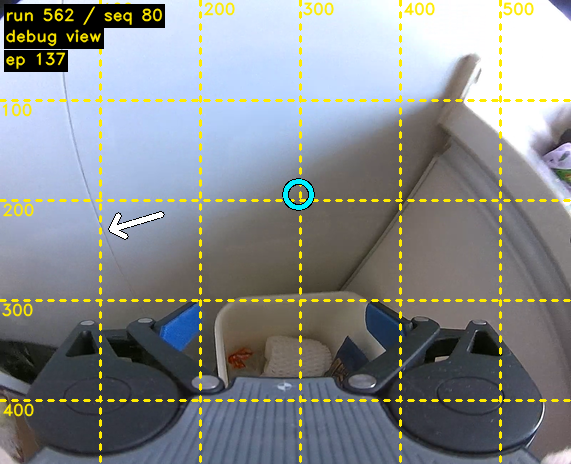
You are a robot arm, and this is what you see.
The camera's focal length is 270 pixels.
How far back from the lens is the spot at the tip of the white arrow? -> 21.2 cm
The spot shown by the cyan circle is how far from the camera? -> 25.4 cm
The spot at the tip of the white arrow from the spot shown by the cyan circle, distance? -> 18.9 cm
